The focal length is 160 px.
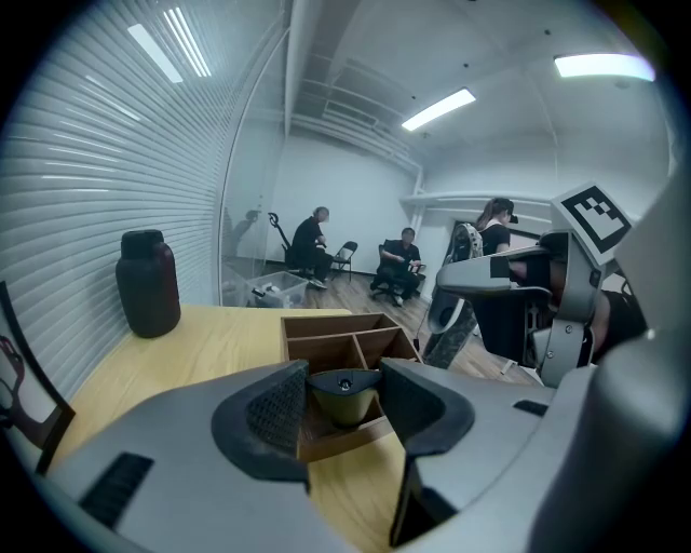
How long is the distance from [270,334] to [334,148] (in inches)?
131.29

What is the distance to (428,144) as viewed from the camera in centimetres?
244.7

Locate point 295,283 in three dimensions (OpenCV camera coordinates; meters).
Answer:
(-0.615, 0.066, 1.984)

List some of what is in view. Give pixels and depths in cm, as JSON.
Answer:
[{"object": "remote control", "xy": [343, 399], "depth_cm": 8.7}]

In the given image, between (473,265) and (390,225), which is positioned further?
(390,225)

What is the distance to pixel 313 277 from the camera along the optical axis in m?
2.49

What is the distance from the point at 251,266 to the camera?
1.66 meters

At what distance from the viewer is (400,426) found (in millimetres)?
80

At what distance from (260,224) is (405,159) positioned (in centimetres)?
290.0

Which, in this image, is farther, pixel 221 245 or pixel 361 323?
pixel 221 245

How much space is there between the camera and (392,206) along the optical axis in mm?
3255

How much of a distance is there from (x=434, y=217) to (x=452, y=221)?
0.41 metres

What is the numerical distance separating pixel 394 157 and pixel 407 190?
0.81m

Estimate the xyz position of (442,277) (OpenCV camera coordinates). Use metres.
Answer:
(0.085, -0.001, 0.130)

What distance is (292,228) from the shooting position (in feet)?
9.05

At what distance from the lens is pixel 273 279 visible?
1.94 metres

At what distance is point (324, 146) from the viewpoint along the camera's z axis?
2476 mm
